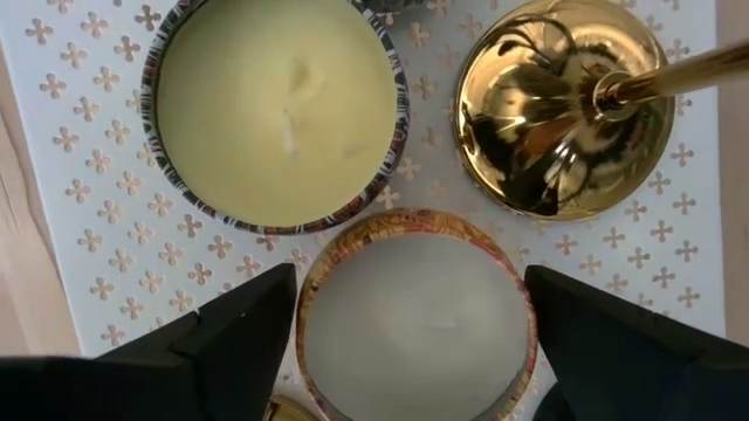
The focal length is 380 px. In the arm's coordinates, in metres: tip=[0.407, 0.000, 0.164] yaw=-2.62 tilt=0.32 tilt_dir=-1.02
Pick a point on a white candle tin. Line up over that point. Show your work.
White candle tin: pixel (416, 311)
Going straight down, the gripper lands at: (412, 280)
Gap right in the picture ≈ -0.001 m
Gap up in the picture ≈ -0.004 m
Picture right, in the arm's axes = (cos(yaw), sin(yaw)) = (cos(-2.62), sin(-2.62)) = (-0.867, -0.498)
Picture up, in the arm's axes = (-sin(yaw), cos(yaw)) = (0.498, -0.867)
Move = gap right · picture right + gap up · picture up = -0.001 · (-0.867, -0.498) + (-0.004) · (0.498, -0.867) = (-0.001, 0.004) m
New position = tip + move = (0.407, 0.000) + (-0.001, 0.004) = (0.406, 0.004) m
Length of the move = √((-0.001)² + 0.004²) = 0.004 m
Lined up before the move (within 0.02 m)? 0.004 < 0.02, so yes
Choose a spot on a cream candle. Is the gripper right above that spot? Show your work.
Cream candle: pixel (275, 105)
Going straight down, the gripper lands at: (412, 280)
Gap right in the picture ≈ -0.033 m
Gap up in the picture ≈ 0.044 m
Picture right, in the arm's axes = (cos(yaw), sin(yaw)) = (cos(-2.62), sin(-2.62)) = (-0.867, -0.498)
Picture up, in the arm's axes = (-sin(yaw), cos(yaw)) = (0.498, -0.867)
Move = gap right · picture right + gap up · picture up = -0.033 · (-0.867, -0.498) + 0.044 · (0.498, -0.867) = (0.051, -0.022) m
New position = tip + move = (0.407, 0.000) + (0.051, -0.022) = (0.458, -0.022) m
Length of the move = √(0.051² + (-0.022)²) = 0.056 m
Lined up (within 0.02 m)? 0.056 ≥ 0.02, so no
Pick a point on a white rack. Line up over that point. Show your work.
White rack: pixel (82, 223)
Going straight down, the gripper lands at: (412, 280)
Gap right in the picture ≈ -0.105 m
Gap up in the picture ≈ 0.016 m
Picture right, in the arm's axes = (cos(yaw), sin(yaw)) = (cos(-2.62), sin(-2.62)) = (-0.867, -0.498)
Picture up, in the arm's axes = (-sin(yaw), cos(yaw)) = (0.498, -0.867)
Move = gap right · picture right + gap up · picture up = -0.105 · (-0.867, -0.498) + 0.016 · (0.498, -0.867) = (0.099, 0.038) m
New position = tip + move = (0.407, 0.000) + (0.099, 0.038) = (0.506, 0.038) m
Length of the move = √(0.099² + 0.038²) = 0.106 m
Lined up before the move (within 0.02 m)? 0.106 ≥ 0.02, so no
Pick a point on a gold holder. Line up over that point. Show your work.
Gold holder: pixel (563, 111)
Going straight down, the gripper lands at: (412, 280)
Gap right in the picture ≈ 0.041 m
Gap up in the picture ≈ 0.047 m
Picture right, in the arm's axes = (cos(yaw), sin(yaw)) = (cos(-2.62), sin(-2.62)) = (-0.867, -0.498)
Picture up, in the arm's axes = (-sin(yaw), cos(yaw)) = (0.498, -0.867)
Move = gap right · picture right + gap up · picture up = 0.041 · (-0.867, -0.498) + 0.047 · (0.498, -0.867) = (-0.012, -0.061) m
New position = tip + move = (0.407, 0.000) + (-0.012, -0.061) = (0.395, -0.061) m
Length of the move = √((-0.012)² + (-0.061)²) = 0.062 m
Lined up before the move (within 0.02 m)? 0.062 ≥ 0.02, so no
